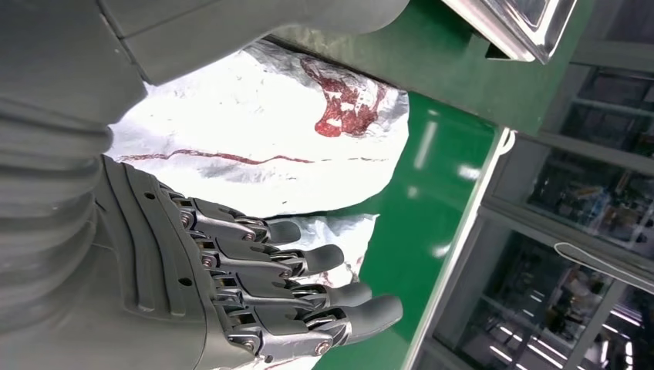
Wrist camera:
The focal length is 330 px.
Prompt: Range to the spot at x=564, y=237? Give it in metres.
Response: About 2.194 m

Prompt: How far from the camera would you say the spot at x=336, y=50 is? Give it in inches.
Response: About 10.3 in

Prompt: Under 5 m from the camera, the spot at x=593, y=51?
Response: Yes

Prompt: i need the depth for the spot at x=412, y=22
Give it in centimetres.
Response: About 31.1 cm

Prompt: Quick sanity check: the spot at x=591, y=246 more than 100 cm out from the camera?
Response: Yes

